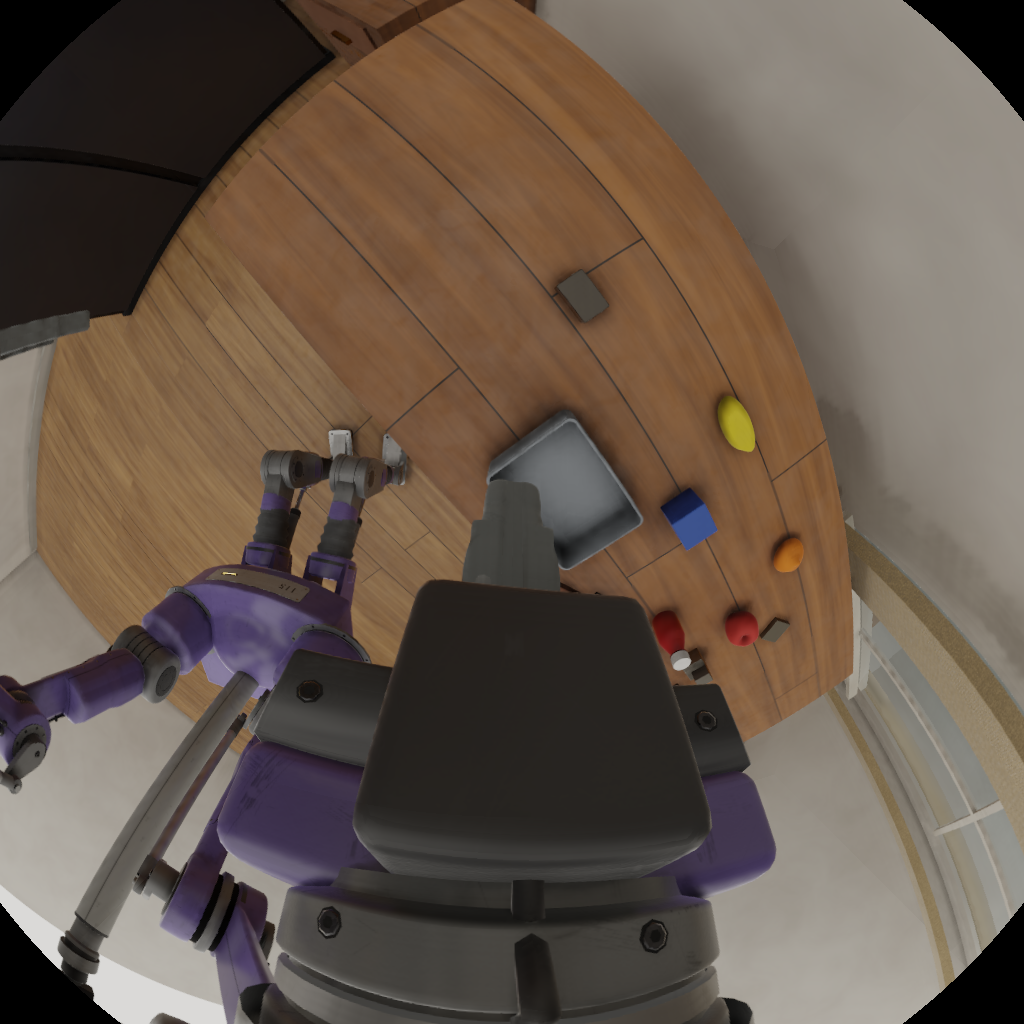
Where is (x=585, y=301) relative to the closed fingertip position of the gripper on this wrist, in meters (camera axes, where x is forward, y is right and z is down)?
(0.185, 0.076, -0.210)

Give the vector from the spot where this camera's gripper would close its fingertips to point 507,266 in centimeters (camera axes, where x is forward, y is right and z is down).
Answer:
(19.3, -0.5, -25.9)

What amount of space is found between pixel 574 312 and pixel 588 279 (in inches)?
1.60

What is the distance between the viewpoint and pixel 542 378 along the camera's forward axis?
420 mm

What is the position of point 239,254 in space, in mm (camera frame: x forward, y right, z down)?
(332, -349, -329)

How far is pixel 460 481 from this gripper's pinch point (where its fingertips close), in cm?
32.0

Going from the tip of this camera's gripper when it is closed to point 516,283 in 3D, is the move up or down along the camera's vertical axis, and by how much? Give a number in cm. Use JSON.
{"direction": "up", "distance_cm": 24.1}

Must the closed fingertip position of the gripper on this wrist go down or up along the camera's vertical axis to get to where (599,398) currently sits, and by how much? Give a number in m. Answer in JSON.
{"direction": "up", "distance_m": 0.126}

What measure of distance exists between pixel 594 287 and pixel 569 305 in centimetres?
3.4

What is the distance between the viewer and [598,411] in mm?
437

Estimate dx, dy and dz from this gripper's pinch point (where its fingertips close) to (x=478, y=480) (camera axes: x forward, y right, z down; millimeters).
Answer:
(311, -41, -33)

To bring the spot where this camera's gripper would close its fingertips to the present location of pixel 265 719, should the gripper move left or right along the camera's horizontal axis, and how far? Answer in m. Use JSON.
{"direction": "left", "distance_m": 0.038}

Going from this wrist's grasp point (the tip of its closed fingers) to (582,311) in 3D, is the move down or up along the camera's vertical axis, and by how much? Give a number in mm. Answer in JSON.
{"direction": "up", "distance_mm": 201}

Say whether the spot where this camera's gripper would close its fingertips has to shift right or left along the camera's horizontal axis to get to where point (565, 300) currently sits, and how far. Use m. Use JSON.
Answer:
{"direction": "right", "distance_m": 0.056}

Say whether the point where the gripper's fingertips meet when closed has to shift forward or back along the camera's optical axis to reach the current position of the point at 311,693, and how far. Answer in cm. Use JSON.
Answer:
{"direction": "back", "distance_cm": 11.7}

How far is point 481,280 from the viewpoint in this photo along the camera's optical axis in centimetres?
36.9

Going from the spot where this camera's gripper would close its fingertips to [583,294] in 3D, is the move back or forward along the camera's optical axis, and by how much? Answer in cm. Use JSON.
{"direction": "forward", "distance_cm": 18.2}

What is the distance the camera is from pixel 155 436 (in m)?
1.200

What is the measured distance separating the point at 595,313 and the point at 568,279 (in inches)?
1.79

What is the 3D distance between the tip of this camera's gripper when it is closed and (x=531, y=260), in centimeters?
32.6
